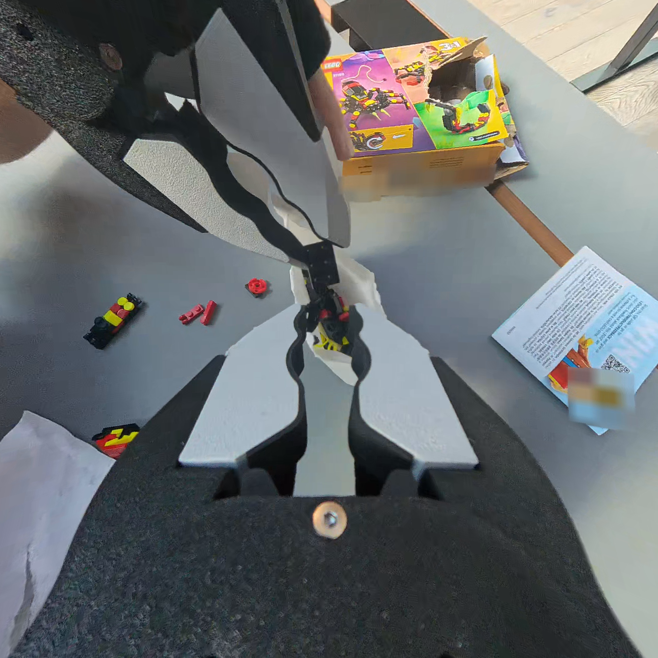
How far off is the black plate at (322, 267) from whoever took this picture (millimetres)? 147
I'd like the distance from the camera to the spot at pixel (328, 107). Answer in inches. 4.7
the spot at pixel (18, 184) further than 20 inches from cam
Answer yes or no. No.
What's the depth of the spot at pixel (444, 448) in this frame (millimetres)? 66
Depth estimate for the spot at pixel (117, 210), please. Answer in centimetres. 29.0
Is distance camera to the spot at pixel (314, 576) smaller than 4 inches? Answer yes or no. Yes.
